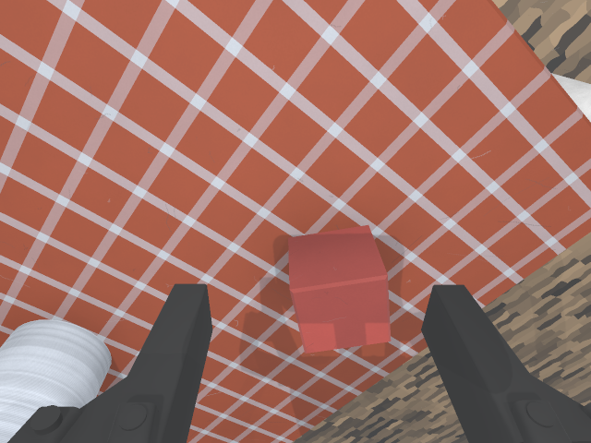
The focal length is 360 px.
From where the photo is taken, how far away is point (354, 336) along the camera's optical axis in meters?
0.191

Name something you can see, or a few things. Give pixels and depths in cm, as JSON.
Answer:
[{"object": "cube", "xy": [339, 289], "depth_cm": 17.4}]

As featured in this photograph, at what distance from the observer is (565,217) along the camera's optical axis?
0.213 metres

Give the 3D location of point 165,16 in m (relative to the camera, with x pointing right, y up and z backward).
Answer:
(-0.054, 0.086, -0.153)

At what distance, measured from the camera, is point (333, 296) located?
0.578ft

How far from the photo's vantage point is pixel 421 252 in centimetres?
22.3

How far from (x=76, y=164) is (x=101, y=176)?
13 millimetres

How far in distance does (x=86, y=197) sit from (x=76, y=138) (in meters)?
0.033

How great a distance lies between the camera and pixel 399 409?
1431 mm

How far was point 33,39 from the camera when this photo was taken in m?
0.156

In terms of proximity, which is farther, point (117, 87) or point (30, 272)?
point (30, 272)

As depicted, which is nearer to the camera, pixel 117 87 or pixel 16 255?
pixel 117 87

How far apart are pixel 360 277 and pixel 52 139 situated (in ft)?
0.540

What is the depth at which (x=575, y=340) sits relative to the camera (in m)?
1.248

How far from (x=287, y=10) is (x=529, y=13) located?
2.651ft

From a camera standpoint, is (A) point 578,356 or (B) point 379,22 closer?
(B) point 379,22

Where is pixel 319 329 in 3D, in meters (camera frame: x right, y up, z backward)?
(0.012, -0.056, -0.188)

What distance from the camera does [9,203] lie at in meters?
0.197
